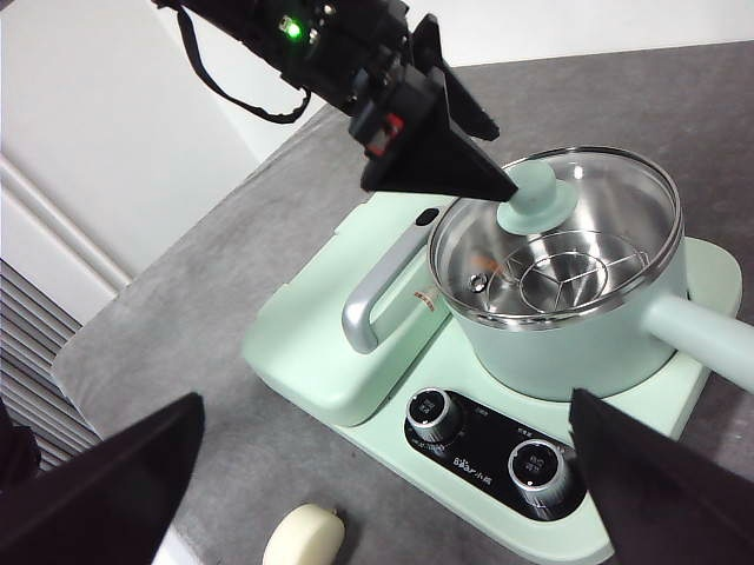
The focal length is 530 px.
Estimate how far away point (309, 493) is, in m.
0.453
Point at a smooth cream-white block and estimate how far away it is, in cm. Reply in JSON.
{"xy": [308, 538], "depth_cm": 38.2}
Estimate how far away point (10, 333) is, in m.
1.278
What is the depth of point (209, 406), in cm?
58.4
